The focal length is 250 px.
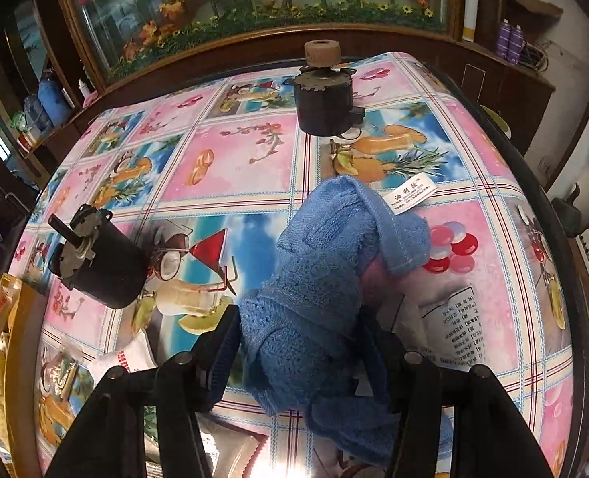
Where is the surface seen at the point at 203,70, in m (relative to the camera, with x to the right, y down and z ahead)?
(-0.414, -0.768, 0.875)

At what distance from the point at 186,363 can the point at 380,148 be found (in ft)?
0.716

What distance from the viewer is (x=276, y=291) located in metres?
0.100

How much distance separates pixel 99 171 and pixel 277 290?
1.190 feet

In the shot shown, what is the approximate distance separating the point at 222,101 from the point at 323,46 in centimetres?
19.5

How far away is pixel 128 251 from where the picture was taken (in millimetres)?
150

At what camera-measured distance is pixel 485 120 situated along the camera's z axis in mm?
219

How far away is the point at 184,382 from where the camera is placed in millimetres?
64

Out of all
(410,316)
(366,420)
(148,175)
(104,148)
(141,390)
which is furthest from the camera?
(104,148)

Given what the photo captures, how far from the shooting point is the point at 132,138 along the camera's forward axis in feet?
1.025

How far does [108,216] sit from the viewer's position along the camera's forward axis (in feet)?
0.428

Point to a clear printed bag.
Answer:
(453,328)

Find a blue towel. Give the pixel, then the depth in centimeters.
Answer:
(324, 264), 10.7 centimeters

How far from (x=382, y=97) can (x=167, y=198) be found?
0.264 metres

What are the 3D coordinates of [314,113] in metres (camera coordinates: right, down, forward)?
(0.018, -0.119, 0.212)

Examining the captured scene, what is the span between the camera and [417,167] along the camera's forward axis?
0.181 meters

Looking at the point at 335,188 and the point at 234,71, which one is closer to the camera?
the point at 335,188

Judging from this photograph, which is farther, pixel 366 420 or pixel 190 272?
pixel 190 272

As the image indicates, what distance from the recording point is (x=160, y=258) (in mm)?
174
